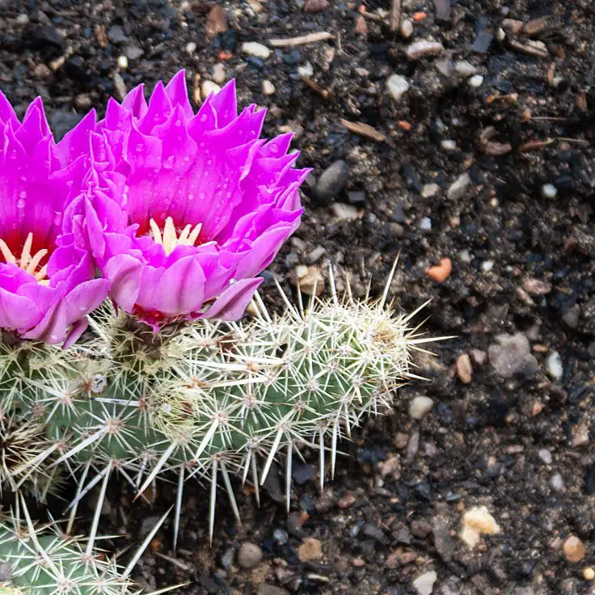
distance from the magenta flower at <190, 203> to the cactus at <202, 392> is roughly 67 millimetres
distance from the spot at <215, 19> to the spot at <559, 312> is roughly 164 millimetres
distance from the spot at <389, 352> to the spot at <424, 418> is roughly 82 millimetres
Comparing the spot at <424, 418> and the cactus at <202, 392>, the smaller distance from the camera belongs to the cactus at <202, 392>.
Of the spot at <215, 19> and the magenta flower at <190, 203>, the one sitting further away is the spot at <215, 19>.
The image puts the spot at <389, 352> at a depth of 399 millimetres.
The estimated depth of the spot at <559, 312> from the camera is 491 millimetres.
